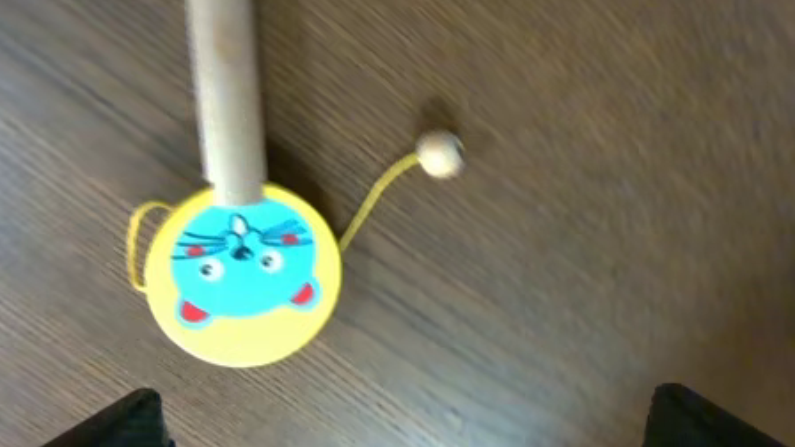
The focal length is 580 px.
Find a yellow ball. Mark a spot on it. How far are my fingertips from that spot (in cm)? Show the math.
Where the fingertips would meet: pixel (408, 418), depth ≈ 9.5 cm
Yellow ball: pixel (437, 148), depth ≈ 15.9 cm
Ahead = object depth − fingertip depth = 15.9 − 9.5 = 6.4 cm
Right of the fingertips ≈ 0.7 cm
Down from the fingertips ≈ -5.2 cm
Straight-line distance = √(ahead² + right² + down²) = √(6.4² + 0.7² + (-5.2)²) = 8.3 cm
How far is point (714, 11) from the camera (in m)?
0.158
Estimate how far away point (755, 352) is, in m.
0.182
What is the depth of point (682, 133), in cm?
16.6
